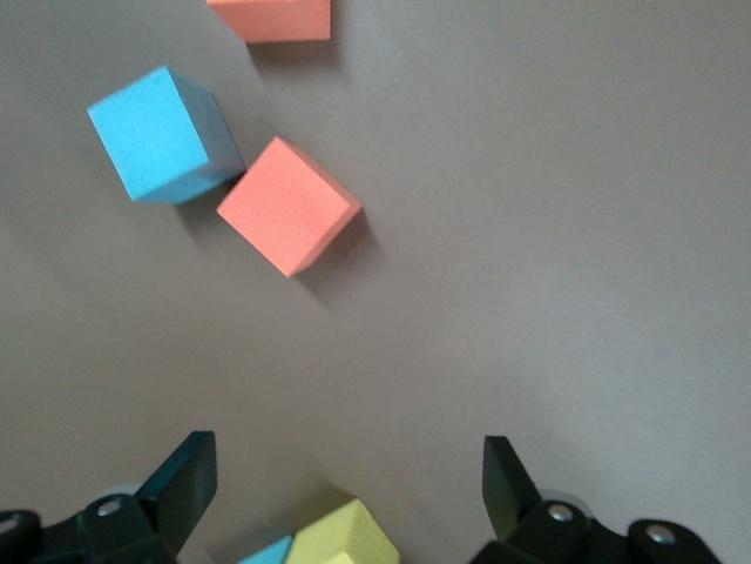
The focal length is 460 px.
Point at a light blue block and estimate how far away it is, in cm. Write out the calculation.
Pixel: (166, 135)
Edges: (138, 80), (195, 195)
Span in pixels = √((195 - 138)² + (195 - 80)²) = 128 px
True span ≈ 8.0 cm
Depth = focal length · true span / span in pixels = 460 · 8.0 / 128 = 28.8 cm
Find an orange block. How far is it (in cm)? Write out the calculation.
Pixel: (256, 20)
Edges: (225, 21), (330, 21)
Span in pixels = 330 - 225 = 105 px
True span ≈ 6.6 cm
Depth = focal length · true span / span in pixels = 460 · 6.6 / 105 = 28.9 cm
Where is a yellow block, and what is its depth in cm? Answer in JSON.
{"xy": [347, 537], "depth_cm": 32.2}
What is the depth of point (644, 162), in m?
0.307
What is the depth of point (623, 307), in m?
0.323
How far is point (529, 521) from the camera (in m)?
0.103
